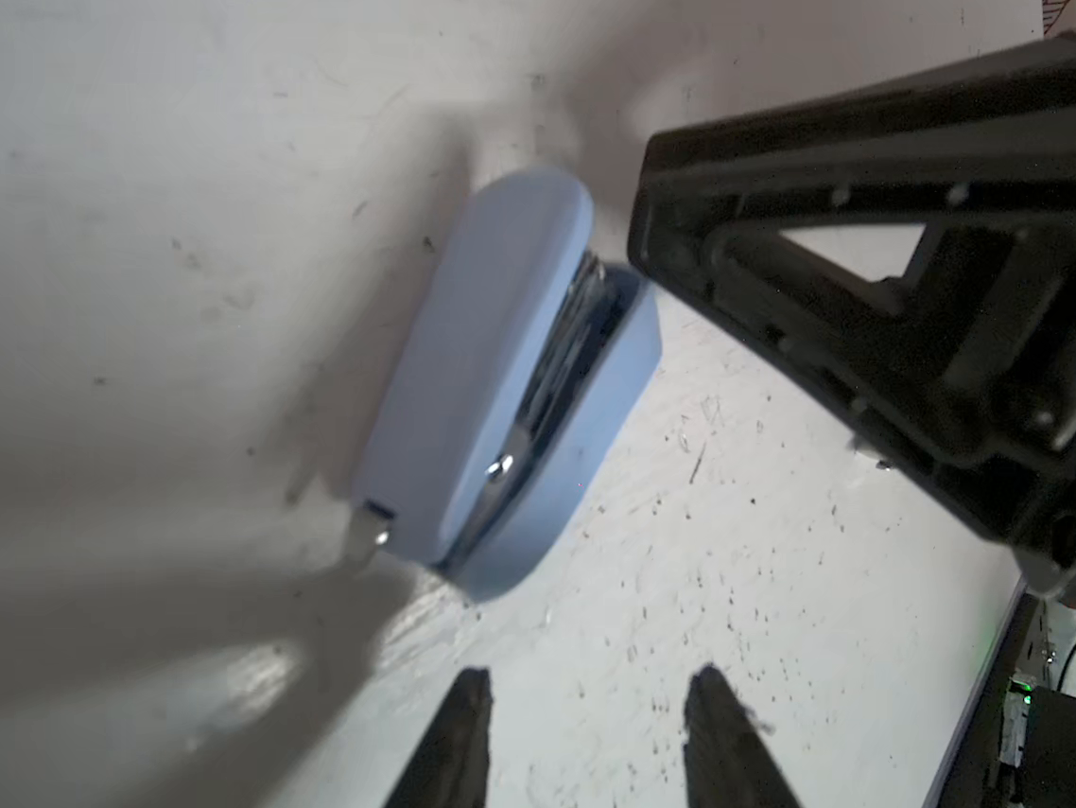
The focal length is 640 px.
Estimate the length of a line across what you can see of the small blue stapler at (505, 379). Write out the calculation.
True size ≈ 3.7 cm
Opposite edges: (410, 331), (615, 434)
Size in the image = √((615 - 410)² + (434 - 331)²) = 229 px
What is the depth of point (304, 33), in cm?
9.1
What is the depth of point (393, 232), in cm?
10.2
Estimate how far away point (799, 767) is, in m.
0.207
